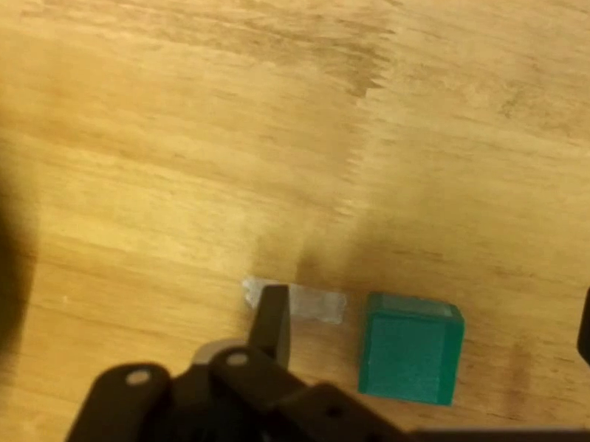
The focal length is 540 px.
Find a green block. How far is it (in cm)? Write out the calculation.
Pixel: (410, 353)
Edges: (402, 401), (418, 298)
Apparent size = √((418 − 402)² + (401 − 298)²) = 104 px
Real size ≈ 3.7 cm
Depth = focal length × real size / apparent size = 540 × 3.7 / 104 = 19.2 cm
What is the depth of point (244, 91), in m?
0.198
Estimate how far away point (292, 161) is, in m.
0.201
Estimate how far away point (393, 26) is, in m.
0.192
